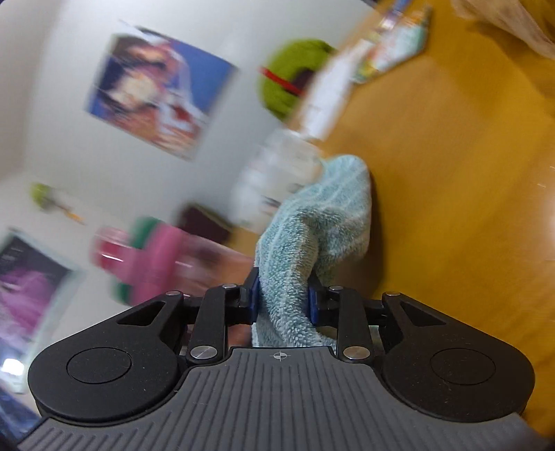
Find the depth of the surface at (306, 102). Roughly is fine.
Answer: Depth: 64 cm.
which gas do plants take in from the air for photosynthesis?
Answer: carbon dioxide
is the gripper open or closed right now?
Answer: it's partly open, with its fingers on either side of some fabric.
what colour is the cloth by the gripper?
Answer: it's a pale blue-green.
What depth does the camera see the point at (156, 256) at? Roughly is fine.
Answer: Close to 16 cm.
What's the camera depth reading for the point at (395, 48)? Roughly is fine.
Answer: It's 27 cm away.
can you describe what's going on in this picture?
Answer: a black gripper is at the bottom of the view with a bunched-up pale blue-green cloth between its fingers, over a wooden-looking surface. the background is tilted and blurry, with a pink and green object, something whitish and a colourful picture on a pale wall.
